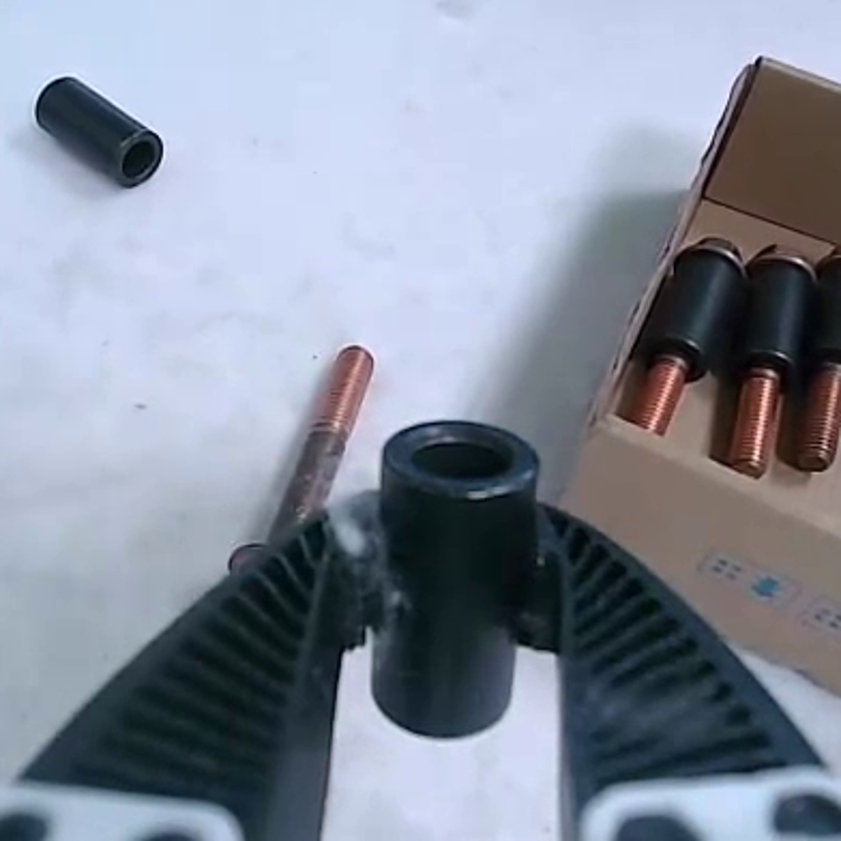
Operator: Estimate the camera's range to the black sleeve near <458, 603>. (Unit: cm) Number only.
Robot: 12.1
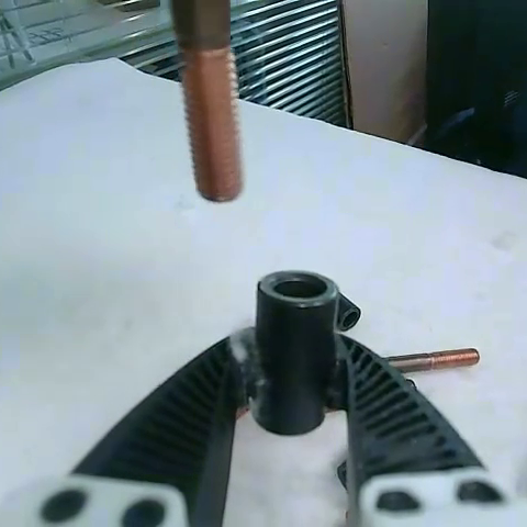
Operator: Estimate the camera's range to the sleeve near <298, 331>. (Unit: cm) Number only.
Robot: 11.0
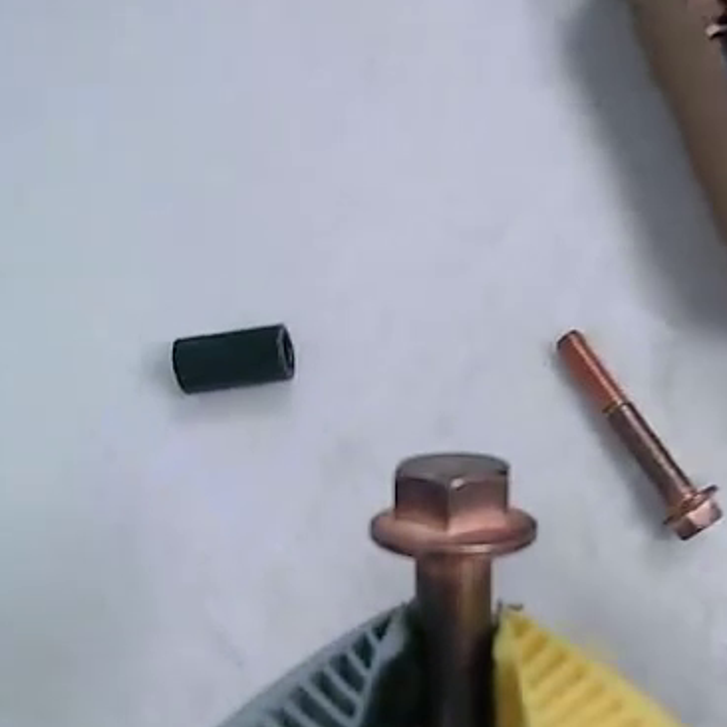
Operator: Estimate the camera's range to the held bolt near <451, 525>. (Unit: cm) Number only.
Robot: 10.9
